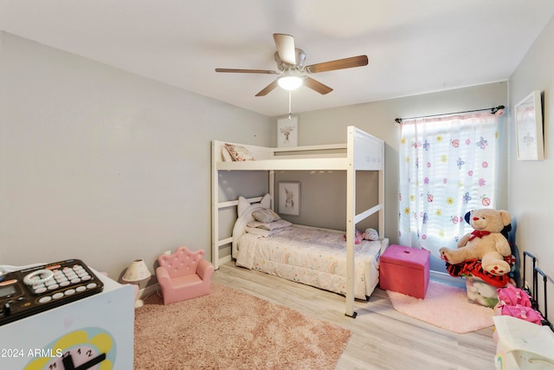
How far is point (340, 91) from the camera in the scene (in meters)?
2.90

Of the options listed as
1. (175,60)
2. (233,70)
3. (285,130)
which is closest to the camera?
(233,70)

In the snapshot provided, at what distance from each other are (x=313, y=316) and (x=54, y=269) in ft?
6.35

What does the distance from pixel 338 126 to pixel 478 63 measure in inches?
66.2

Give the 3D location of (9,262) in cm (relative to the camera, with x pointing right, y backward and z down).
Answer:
(-192, -174, 56)

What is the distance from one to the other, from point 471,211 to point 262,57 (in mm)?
2662

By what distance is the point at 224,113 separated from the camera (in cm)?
338

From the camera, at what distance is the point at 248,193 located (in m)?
3.81

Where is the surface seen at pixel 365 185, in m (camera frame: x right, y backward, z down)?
(1.24, -3.38, 0.01)

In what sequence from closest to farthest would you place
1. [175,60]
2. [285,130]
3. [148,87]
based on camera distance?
[175,60]
[148,87]
[285,130]

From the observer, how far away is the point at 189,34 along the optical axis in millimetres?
1730

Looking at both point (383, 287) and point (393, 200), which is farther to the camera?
point (393, 200)

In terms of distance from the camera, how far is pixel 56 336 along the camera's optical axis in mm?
843

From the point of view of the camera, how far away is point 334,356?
1.73 metres

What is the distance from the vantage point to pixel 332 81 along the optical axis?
257 centimetres

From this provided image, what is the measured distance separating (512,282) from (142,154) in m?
3.78

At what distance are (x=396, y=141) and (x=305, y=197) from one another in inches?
59.7

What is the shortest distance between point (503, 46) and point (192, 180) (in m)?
3.19

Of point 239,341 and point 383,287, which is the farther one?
point 383,287

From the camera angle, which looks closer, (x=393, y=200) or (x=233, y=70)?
(x=233, y=70)

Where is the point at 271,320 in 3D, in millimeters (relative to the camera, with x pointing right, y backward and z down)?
(-50, -2152, 1204)

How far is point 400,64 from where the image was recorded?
2199 millimetres

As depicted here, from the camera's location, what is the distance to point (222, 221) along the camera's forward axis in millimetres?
3391
